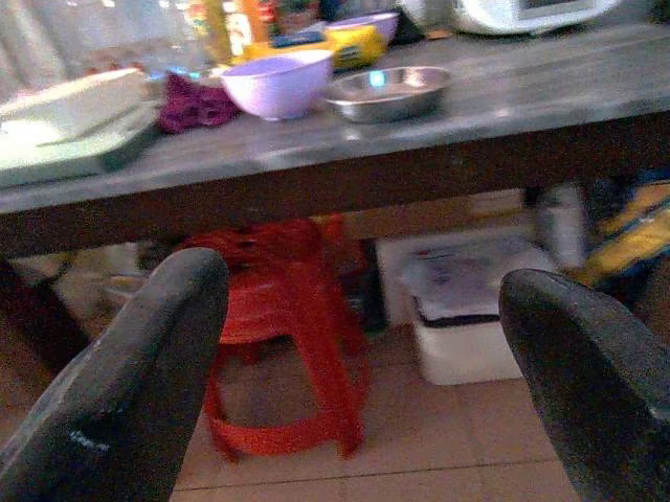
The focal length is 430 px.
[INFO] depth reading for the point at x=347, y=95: 20.6 inches
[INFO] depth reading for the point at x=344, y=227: 41.2 inches
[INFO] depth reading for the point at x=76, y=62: 39.5 inches
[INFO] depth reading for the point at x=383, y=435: 37.5 inches
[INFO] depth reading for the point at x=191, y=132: 22.0 inches
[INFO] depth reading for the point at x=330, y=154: 16.9 inches
